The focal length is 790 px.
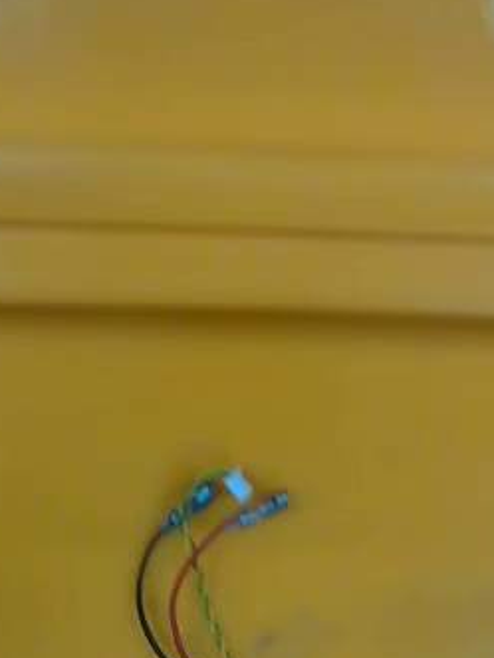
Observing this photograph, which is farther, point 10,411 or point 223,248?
point 10,411

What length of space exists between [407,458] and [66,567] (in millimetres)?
110

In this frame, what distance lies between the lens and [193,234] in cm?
15.9

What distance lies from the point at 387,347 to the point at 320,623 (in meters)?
0.091

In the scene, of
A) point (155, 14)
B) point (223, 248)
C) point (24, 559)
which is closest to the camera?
point (223, 248)

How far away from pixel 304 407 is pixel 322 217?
8.4 centimetres

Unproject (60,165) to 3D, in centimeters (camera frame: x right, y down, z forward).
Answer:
(-3.6, -3.1, 15.7)

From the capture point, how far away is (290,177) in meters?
0.158

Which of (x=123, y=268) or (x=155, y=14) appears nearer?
(x=123, y=268)

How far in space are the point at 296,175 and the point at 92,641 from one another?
16.4cm

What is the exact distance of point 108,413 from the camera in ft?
0.752

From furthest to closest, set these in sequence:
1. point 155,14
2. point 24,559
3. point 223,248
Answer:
point 24,559, point 155,14, point 223,248

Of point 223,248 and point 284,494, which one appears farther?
point 284,494

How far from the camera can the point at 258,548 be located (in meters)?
0.237

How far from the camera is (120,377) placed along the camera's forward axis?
228mm

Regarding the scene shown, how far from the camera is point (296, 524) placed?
236mm

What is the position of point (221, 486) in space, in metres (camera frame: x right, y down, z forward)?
(-0.008, 0.048, 0.233)

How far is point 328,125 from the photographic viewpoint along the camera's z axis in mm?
219

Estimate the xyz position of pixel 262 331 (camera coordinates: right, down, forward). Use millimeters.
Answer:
(4, 1, 227)

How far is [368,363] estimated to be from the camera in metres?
0.229

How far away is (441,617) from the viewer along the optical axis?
242 millimetres

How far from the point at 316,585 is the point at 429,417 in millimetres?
64

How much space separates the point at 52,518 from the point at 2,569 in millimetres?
24
